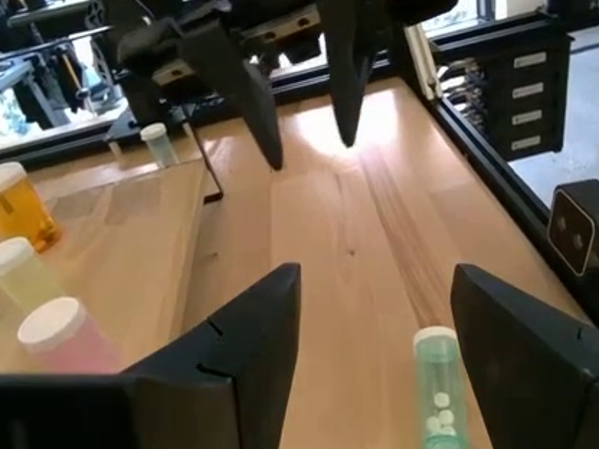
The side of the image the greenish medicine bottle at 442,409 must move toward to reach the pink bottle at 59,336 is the left.
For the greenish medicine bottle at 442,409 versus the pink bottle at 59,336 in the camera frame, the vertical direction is down.
